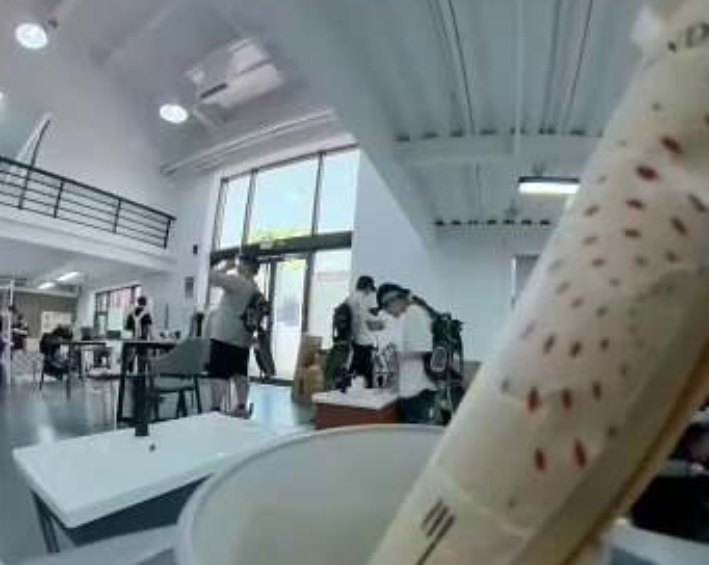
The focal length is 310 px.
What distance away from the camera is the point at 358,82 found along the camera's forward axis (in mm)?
2045

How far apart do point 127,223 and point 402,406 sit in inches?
273.11

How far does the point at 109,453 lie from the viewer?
58.8 cm

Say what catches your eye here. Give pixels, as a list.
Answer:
- packet [604, 318]

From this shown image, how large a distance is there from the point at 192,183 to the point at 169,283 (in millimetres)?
2308

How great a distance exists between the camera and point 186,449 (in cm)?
68.0

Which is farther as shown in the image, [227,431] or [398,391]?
[398,391]

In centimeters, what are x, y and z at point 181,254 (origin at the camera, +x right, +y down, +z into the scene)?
(-377.1, -74.3, 675.2)

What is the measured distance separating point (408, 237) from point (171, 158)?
5828mm

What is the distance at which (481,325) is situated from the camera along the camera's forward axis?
4053mm

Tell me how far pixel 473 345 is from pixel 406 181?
93.54 inches

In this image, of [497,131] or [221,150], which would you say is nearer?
[497,131]

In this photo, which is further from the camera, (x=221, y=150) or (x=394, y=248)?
(x=221, y=150)

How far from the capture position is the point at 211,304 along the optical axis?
627.8 cm

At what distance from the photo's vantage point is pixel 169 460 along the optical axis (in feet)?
1.957

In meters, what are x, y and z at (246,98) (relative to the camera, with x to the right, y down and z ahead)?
(-1.960, -3.393, 5.577)

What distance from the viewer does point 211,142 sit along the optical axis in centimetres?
645.4

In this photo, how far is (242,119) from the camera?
6.168 m
